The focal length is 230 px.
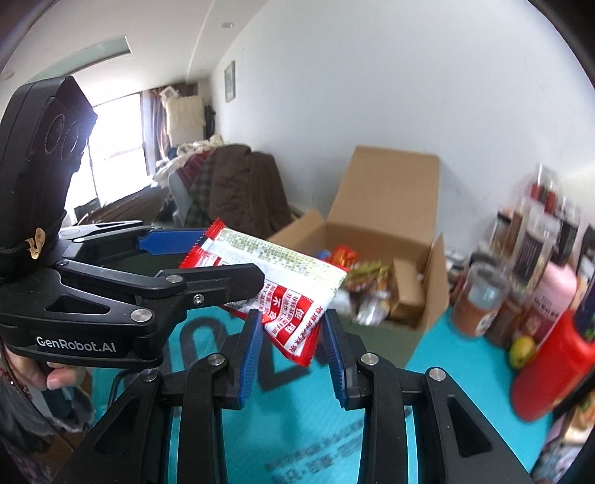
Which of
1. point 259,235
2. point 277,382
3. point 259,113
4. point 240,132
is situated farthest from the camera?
point 240,132

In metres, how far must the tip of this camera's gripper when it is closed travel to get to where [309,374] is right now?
0.19

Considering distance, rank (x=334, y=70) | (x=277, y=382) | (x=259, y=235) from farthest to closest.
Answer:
(x=259, y=235), (x=334, y=70), (x=277, y=382)

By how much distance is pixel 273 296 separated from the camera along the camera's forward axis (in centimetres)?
11.9

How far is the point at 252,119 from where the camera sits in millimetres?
1363

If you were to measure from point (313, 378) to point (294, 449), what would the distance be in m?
0.10

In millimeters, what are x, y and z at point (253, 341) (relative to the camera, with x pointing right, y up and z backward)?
(-17, -36, -88)

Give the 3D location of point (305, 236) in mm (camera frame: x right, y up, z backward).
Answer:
(21, 32, -425)

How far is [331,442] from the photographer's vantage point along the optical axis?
0.19 meters

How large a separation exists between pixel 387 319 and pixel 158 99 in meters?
3.56

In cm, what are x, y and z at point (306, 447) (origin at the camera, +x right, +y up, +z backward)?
(1.4, -21.2, -18.6)

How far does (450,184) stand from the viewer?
43.9 centimetres

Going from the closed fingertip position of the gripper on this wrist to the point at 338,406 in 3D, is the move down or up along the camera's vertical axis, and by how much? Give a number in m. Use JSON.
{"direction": "down", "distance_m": 0.148}

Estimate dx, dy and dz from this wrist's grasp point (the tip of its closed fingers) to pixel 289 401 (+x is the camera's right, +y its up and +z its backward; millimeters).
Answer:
(-7, -144, -111)

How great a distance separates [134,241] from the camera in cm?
13.0

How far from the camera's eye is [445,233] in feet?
1.61

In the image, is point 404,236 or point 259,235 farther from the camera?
point 259,235

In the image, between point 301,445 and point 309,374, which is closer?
point 301,445

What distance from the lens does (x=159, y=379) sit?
0.202 feet

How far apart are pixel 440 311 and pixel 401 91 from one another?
57.0 cm

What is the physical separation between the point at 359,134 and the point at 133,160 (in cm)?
355.9

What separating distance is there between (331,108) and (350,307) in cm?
71.6

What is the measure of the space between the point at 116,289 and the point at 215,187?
0.80m

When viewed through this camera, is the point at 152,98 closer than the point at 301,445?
No

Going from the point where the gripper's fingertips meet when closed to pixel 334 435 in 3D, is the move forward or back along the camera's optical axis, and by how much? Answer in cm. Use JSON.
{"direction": "forward", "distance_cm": 6.8}

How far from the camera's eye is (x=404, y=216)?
0.43m

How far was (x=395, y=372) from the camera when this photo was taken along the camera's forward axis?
2.64 inches
